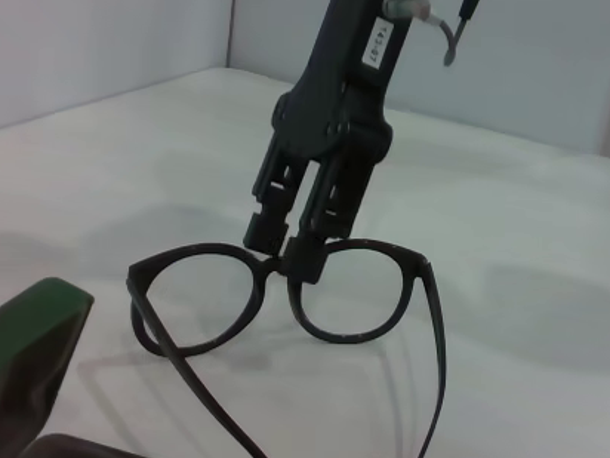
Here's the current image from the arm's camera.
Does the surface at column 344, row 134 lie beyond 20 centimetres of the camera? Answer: yep
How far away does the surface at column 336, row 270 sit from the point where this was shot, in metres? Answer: 0.529 metres
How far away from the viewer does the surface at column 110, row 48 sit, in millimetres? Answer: 772 millimetres
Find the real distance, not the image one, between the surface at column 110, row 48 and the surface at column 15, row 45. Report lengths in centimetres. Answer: 12.2 centimetres
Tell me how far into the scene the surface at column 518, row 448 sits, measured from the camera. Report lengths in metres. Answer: 0.386 metres
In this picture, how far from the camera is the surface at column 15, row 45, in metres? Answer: 0.660 metres
